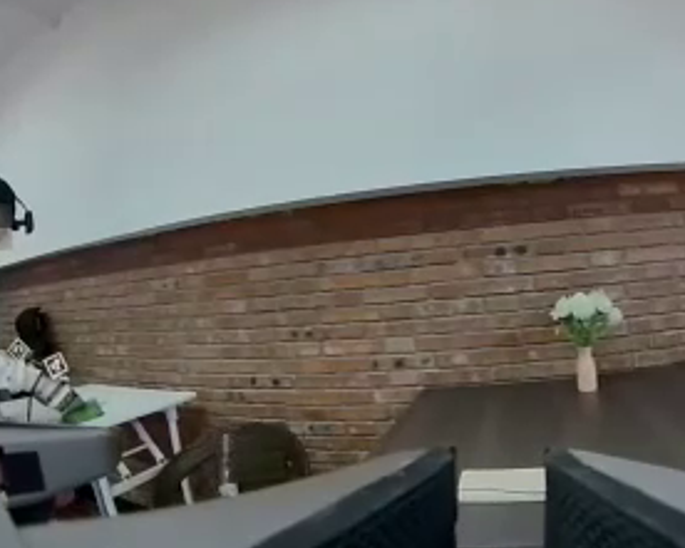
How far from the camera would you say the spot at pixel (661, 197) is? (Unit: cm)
90.7

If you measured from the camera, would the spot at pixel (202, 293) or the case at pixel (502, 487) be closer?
case at pixel (502, 487)

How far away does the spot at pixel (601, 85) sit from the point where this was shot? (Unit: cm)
88.6

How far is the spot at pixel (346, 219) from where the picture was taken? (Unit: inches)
54.7

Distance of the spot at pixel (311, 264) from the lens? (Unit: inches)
56.8

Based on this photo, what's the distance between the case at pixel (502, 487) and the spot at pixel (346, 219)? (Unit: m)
1.054

